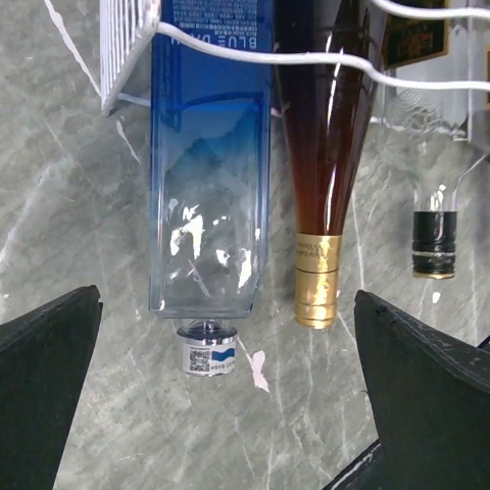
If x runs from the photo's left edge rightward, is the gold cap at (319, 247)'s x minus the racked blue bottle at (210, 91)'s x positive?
yes
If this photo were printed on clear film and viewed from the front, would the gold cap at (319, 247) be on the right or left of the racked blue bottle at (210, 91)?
right
